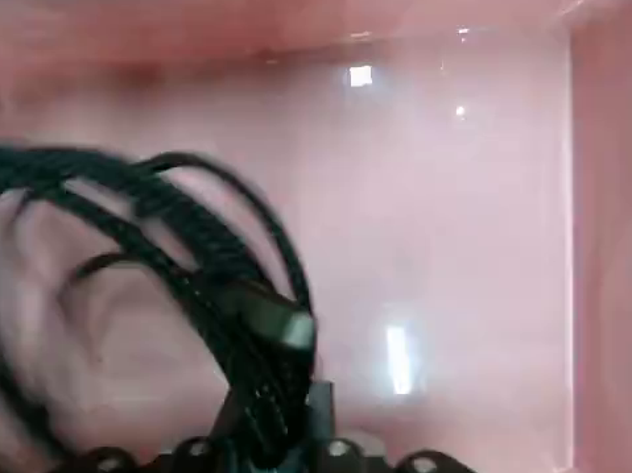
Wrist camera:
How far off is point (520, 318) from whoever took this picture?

23.8 cm

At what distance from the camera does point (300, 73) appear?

22.1 cm

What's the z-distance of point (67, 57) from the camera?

19.7 cm

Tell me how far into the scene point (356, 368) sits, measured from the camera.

24.6 cm

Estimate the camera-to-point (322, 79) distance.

22.1 cm

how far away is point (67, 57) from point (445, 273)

18.2 cm

